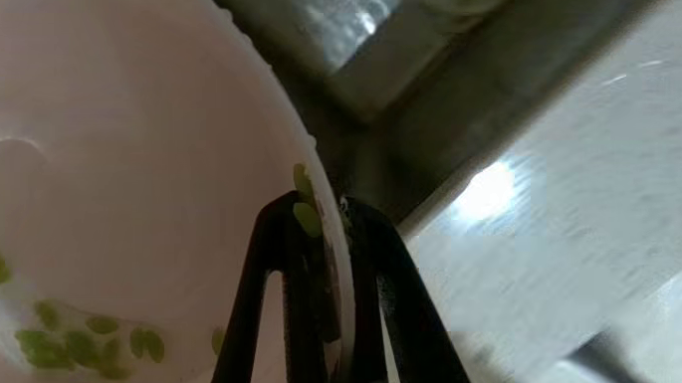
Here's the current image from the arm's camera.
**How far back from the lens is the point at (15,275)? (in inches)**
About 7.0 inches

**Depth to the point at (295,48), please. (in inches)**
About 19.1 inches

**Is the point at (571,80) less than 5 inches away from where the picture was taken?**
No

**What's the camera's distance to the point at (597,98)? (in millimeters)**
About 300 millimeters

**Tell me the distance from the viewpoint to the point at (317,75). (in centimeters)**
About 49.4 centimeters

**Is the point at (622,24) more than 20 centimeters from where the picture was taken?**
Yes

